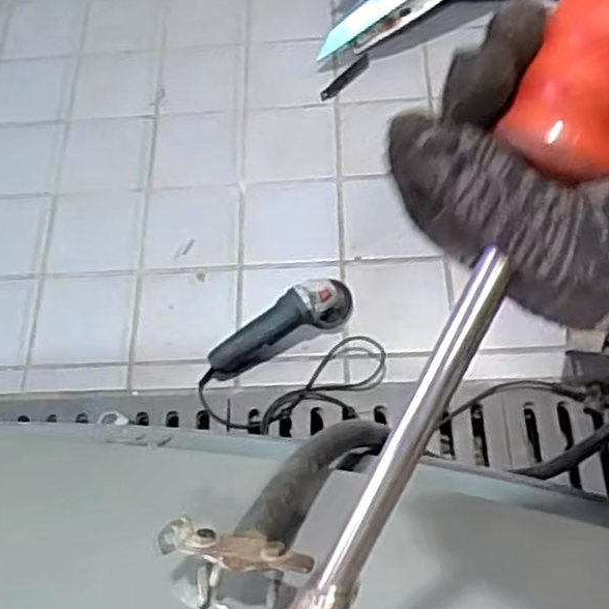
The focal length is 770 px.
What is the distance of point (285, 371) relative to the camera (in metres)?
1.439

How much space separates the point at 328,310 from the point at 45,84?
0.934m

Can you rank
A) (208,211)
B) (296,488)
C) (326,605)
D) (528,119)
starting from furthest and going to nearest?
(208,211), (296,488), (326,605), (528,119)

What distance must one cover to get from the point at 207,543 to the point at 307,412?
101.0 centimetres

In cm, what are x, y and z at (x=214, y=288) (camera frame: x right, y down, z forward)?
(-18.0, -3.2, 152.9)

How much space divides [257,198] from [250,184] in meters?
0.033

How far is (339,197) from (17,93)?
2.679 feet

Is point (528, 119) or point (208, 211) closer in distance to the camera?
point (528, 119)

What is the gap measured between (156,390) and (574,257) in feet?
4.082

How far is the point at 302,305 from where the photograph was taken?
1416mm

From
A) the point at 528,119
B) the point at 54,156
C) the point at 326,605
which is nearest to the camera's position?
the point at 528,119

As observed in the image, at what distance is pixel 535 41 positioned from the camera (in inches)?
10.25

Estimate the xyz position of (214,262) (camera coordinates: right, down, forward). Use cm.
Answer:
(-19.1, -8.9, 163.1)

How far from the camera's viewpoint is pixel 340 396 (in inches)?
55.63

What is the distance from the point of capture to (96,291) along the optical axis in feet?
4.976

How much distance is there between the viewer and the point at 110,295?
4.980ft

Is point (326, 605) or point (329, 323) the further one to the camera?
point (329, 323)

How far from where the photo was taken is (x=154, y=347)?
146.0 cm

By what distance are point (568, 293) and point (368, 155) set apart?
1.508 meters

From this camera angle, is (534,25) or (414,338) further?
(414,338)

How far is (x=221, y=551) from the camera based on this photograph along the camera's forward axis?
1.269 ft

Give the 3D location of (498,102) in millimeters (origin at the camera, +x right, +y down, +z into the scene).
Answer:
(66, -69, 266)

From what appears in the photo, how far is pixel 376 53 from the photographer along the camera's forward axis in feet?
5.750
